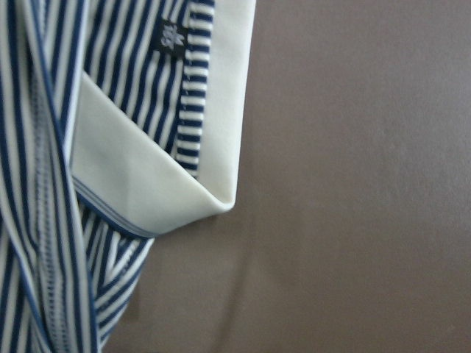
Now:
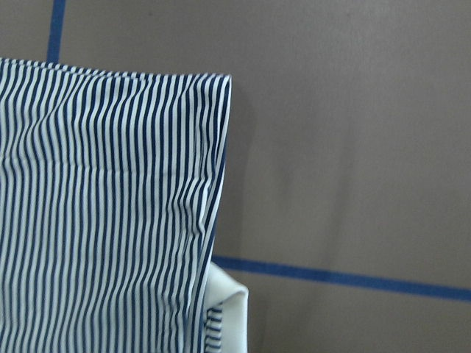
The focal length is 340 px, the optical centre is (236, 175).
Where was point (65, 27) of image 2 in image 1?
out of view
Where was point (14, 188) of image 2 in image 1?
out of view
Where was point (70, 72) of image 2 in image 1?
out of view
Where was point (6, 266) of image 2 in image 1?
out of view
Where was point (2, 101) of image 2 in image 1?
out of view
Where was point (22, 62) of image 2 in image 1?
out of view
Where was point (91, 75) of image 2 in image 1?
out of view
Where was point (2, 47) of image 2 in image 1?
out of view
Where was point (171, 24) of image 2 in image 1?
out of view
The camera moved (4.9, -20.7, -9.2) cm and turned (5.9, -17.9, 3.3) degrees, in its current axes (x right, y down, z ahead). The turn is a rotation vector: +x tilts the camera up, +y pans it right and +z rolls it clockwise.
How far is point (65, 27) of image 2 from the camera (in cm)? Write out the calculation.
Match in image 1: out of view, so can't triangulate
Depth: about 26.5 cm
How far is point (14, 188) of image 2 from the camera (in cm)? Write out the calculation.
Match in image 1: out of view, so can't triangulate
Depth: about 26.2 cm
